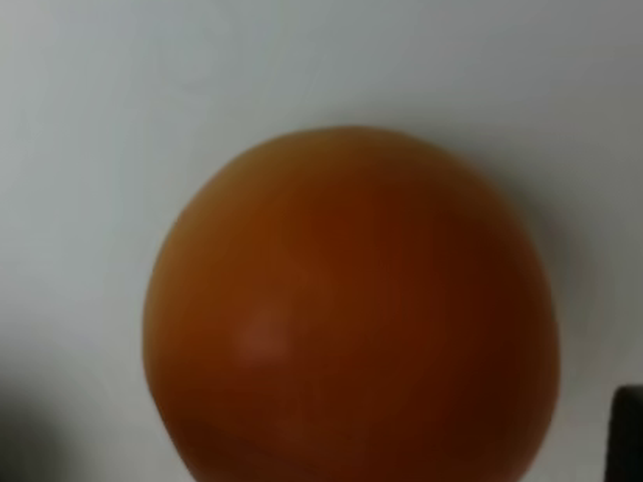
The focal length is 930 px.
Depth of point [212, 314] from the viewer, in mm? 135 mm from the camera.
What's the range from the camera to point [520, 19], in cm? It's 16.7 cm away.
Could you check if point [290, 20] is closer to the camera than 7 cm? No.
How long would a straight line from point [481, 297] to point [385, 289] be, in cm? My estimate is 1.4 cm.
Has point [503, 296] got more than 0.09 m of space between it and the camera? Yes.
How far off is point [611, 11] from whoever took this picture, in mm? It's about 167 mm away.
